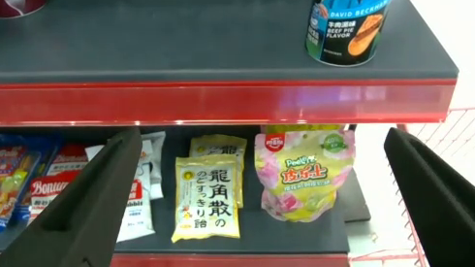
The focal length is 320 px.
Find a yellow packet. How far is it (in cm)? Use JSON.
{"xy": [206, 211], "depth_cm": 69.1}
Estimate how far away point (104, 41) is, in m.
0.334
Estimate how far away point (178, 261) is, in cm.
66.2
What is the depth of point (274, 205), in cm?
69.1
